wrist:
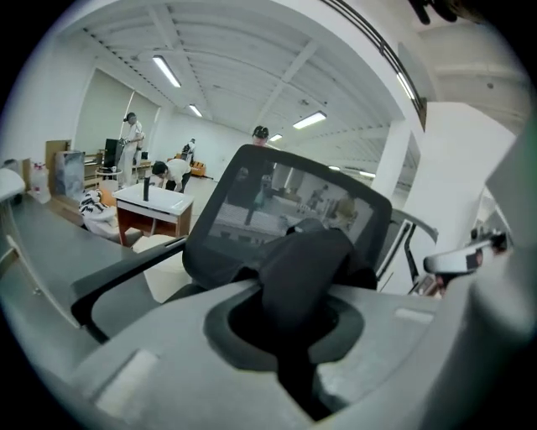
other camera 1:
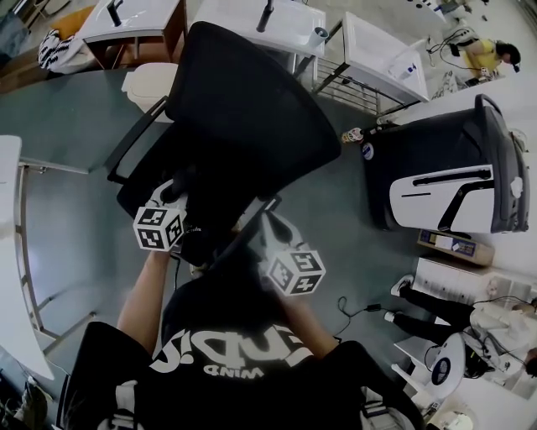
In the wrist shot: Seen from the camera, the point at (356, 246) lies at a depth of 27.4 cm.
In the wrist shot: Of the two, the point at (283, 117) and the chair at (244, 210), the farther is the point at (283, 117).
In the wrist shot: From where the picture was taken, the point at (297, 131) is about 386.7 cm away.
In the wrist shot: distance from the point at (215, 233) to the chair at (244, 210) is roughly 10.2 cm
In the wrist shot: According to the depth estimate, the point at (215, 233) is 32.1 cm from the camera.
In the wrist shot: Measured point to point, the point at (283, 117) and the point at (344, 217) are 393.4 cm apart.
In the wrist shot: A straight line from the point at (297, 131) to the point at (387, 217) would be 456.6 cm long.
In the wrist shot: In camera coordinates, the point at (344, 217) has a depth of 29.6 cm.
